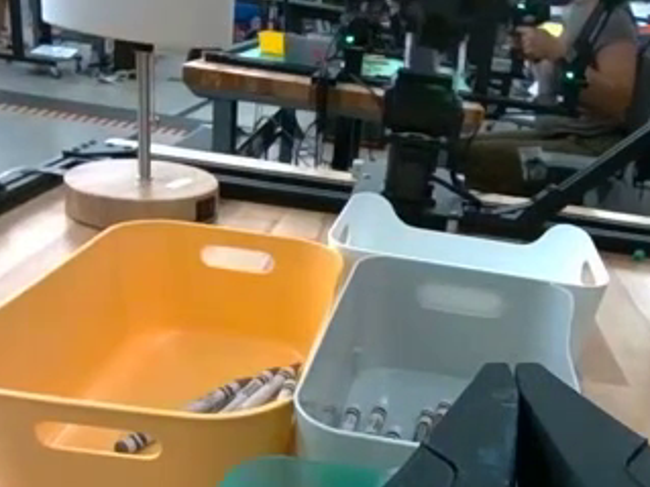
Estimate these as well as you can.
Estimate the distance from the camera to pixel <35, 149>.
A) 61.4 centimeters B) 112.6 centimeters C) 206.5 centimeters D) 378.8 centimeters
Answer: D
In this image, which is closer: pixel <129, 31> or pixel <131, 284>?
A) pixel <129, 31> B) pixel <131, 284>
Answer: B
I want to know how far pixel <231, 113> is from the camera.
A) 182.2 centimeters B) 325.6 centimeters
Answer: A
How far into the scene is pixel <147, 208>, counting from the camera?
A) 65.0 centimeters B) 24.8 centimeters C) 40.2 centimeters D) 105.2 centimeters
Answer: A
